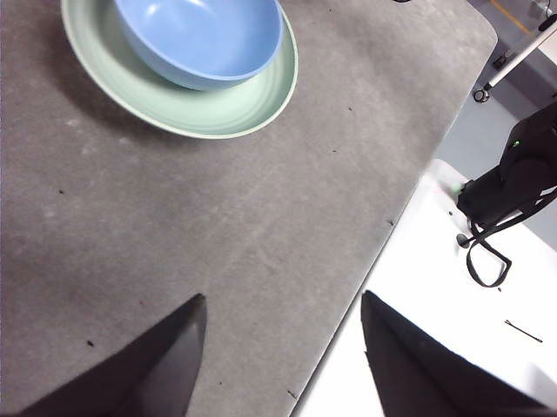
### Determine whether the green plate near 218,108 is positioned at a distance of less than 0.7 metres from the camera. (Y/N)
Y.

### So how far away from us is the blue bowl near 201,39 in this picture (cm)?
42.4 centimetres.

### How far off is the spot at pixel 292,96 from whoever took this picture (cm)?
47.6 centimetres.

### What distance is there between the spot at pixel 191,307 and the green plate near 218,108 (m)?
0.337 metres.

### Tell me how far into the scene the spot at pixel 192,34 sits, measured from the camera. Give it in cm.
41.8 centimetres.

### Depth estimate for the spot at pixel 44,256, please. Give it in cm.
29.1 centimetres.

